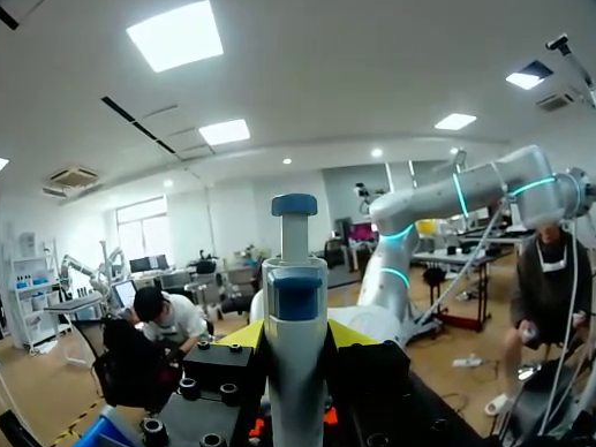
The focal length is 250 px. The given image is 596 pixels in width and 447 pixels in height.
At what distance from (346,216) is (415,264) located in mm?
1971

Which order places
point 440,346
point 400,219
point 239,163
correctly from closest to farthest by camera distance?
1. point 400,219
2. point 440,346
3. point 239,163

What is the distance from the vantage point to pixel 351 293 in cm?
402.4

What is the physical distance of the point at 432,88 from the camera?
2311mm

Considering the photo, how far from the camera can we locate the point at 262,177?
5.36m

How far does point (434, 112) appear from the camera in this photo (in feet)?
9.84

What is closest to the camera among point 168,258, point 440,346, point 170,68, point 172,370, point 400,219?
point 400,219

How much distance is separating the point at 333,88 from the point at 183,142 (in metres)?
2.06

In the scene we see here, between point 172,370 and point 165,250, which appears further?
point 165,250

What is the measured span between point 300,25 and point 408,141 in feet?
11.32

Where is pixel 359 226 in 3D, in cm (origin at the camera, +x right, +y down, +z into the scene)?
(137.1, 6.2, 538.7)

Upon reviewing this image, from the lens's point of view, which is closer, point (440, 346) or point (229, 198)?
point (440, 346)

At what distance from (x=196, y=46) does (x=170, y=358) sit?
2011 mm

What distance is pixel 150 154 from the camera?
301.0 cm

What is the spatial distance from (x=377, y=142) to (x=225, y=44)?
10.721 feet

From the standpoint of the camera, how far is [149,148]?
2.78 m

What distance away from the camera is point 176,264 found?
496.2 centimetres

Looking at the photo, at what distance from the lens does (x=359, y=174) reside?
572.8 centimetres

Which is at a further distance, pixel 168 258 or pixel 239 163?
pixel 168 258

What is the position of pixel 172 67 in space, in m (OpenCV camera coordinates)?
(-1.003, -1.273, 1.488)

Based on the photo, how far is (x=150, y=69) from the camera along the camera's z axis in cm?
140.1

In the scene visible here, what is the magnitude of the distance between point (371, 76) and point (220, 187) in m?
4.02

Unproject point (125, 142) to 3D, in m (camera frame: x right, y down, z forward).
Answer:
(-2.146, -1.036, 2.377)
